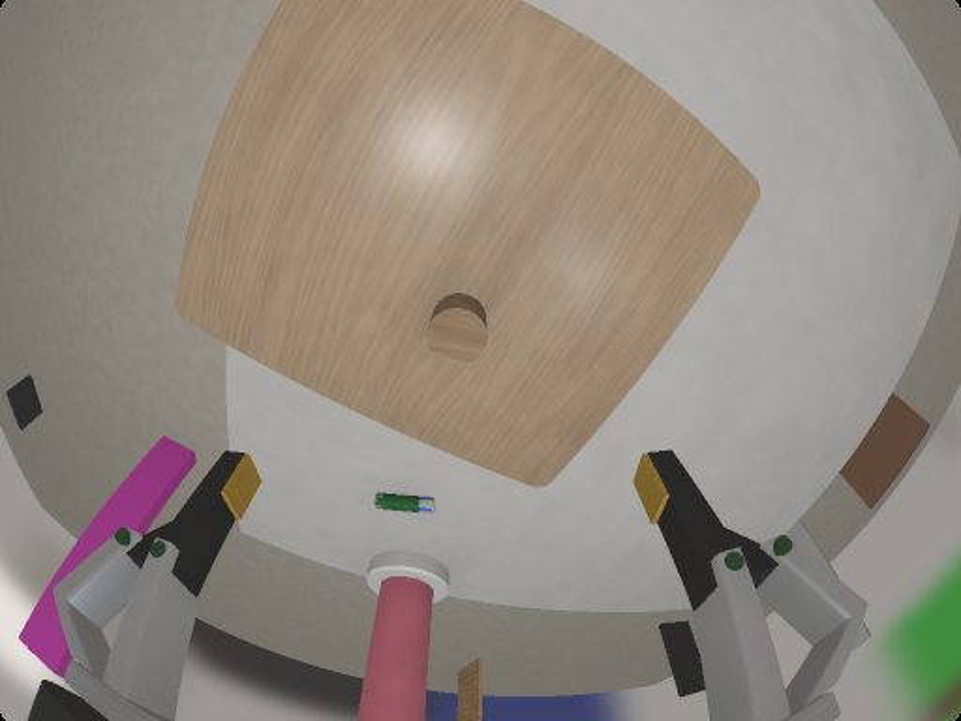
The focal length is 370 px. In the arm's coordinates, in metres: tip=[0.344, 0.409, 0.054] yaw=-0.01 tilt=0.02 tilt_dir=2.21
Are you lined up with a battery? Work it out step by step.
Battery: pixel (404, 502)
Where the gripper would land: (458, 316)
Error right in the picture ≈ -0.053 m
Error up in the picture ≈ -0.167 m
Picture right, in the arm's axes = (cos(yaw), sin(yaw)) = (cos(-0.01), sin(-0.01)) = (1.000, -0.010)
Picture up, in the arm's axes = (-sin(yaw), cos(yaw)) = (0.010, 1.000)
Move = error right × picture right + error up × picture up = -0.053 × (1.000, -0.010) + (-0.167) × (0.010, 1.000) = (-0.055, -0.166) m
New position = tip + move = (0.344, 0.409) + (-0.055, -0.166) = (0.289, 0.243) m
Length of the move = √((-0.055)² + (-0.166)²) = 0.175 m
Lined up (within 0.02 m)? 0.175 ≥ 0.02, so no
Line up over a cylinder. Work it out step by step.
Cylinder: pixel (457, 329)
Where the gripper would land: (458, 316)
Error right in the picture ≈ -0.001 m
Error up in the picture ≈ -0.007 m
Picture right, in the arm's axes = (cos(yaw), sin(yaw)) = (cos(-0.01), sin(-0.01)) = (1.000, -0.010)
Picture up, in the arm's axes = (-sin(yaw), cos(yaw)) = (0.010, 1.000)
Move = error right × picture right + error up × picture up = -0.001 × (1.000, -0.010) + (-0.007) × (0.010, 1.000) = (-0.001, -0.007) m
New position = tip + move = (0.344, 0.409) + (-0.001, -0.007) = (0.343, 0.402) m
Length of the move = √((-0.001)² + (-0.007)²) = 0.007 m
Lined up already (within 0.02 m)? 0.007 < 0.02, so yes
